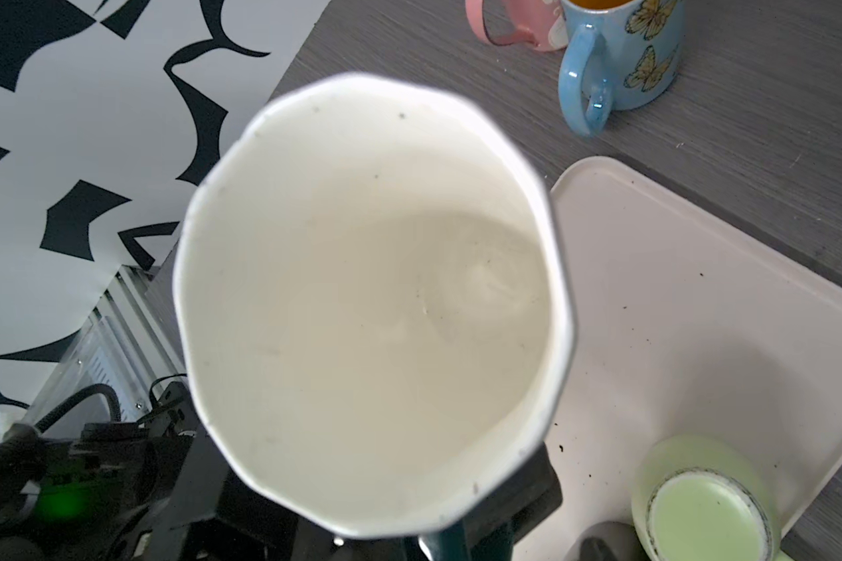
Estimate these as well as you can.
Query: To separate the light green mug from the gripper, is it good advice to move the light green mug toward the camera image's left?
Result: no
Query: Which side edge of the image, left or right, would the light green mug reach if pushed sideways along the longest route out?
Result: left
